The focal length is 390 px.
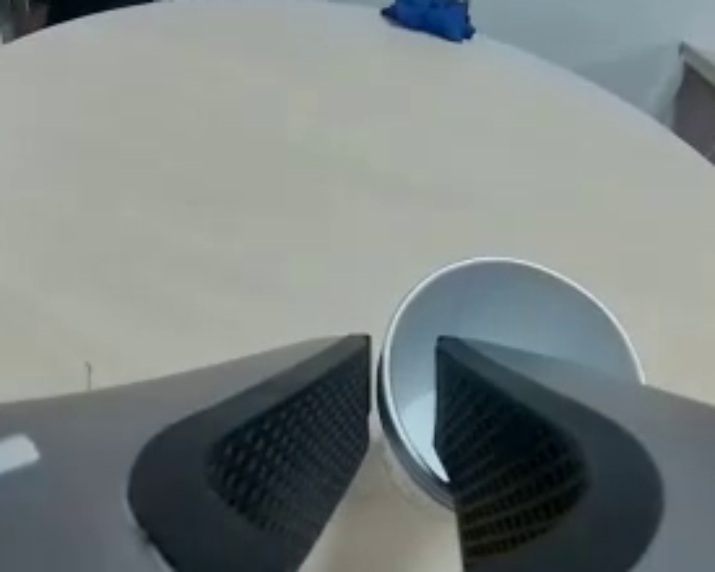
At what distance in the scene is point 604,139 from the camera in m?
0.303

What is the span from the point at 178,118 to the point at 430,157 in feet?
0.617

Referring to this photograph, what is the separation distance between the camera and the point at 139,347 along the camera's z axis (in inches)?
6.36

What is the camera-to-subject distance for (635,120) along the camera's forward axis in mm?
346

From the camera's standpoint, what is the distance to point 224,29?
37.6 centimetres

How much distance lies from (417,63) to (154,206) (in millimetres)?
305

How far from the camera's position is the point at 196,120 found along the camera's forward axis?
0.859 feet

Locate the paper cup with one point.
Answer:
(516, 315)

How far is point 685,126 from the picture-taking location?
1286 millimetres

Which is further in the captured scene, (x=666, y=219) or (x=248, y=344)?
(x=666, y=219)

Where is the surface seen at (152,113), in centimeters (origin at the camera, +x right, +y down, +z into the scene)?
(-15.9, -11.9, 26.2)

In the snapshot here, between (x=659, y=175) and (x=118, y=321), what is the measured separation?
1.298ft

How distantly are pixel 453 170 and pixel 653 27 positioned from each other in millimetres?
1713

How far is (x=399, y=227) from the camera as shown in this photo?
0.709ft

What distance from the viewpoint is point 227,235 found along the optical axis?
0.664 feet

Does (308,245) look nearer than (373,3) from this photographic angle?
Yes

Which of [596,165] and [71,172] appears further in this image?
[596,165]

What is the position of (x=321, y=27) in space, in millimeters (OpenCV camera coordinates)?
(-54, -313, 414)
